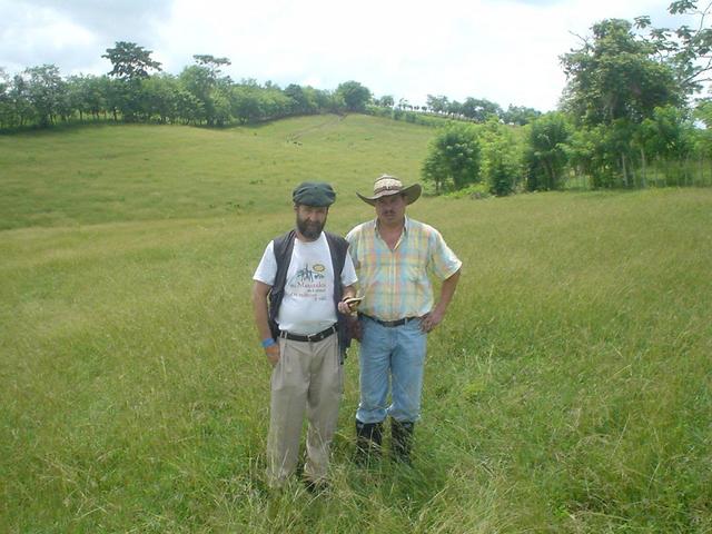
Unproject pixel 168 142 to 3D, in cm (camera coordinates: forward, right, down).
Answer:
(5159, -1882, -1245)

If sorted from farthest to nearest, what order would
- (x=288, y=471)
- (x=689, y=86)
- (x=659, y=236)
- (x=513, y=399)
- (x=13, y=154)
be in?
(x=13, y=154) → (x=689, y=86) → (x=659, y=236) → (x=513, y=399) → (x=288, y=471)

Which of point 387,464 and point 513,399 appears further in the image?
point 513,399

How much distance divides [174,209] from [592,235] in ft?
81.2

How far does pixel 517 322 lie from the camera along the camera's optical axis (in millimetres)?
5477

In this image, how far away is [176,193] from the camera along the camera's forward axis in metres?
33.2

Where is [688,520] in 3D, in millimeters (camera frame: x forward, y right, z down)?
(2574, 1663, 1268)

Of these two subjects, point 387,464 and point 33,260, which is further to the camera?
point 33,260

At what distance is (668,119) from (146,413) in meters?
26.7

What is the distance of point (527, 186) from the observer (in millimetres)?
31969

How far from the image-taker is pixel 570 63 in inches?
1107

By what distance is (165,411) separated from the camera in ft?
14.2

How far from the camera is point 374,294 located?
11.5ft

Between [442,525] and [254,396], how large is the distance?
2.20m

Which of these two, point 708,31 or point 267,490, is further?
point 708,31

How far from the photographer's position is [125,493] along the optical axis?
11.1ft

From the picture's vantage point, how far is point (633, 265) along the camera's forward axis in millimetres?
7461

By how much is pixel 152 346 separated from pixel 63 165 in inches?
1551

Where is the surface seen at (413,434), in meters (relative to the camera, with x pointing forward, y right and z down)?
(3.67, 0.41, 1.20)

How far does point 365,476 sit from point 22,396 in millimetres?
3905

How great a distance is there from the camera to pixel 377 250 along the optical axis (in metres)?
3.52

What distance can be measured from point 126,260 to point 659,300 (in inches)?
531

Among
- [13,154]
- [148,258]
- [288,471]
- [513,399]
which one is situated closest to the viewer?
[288,471]
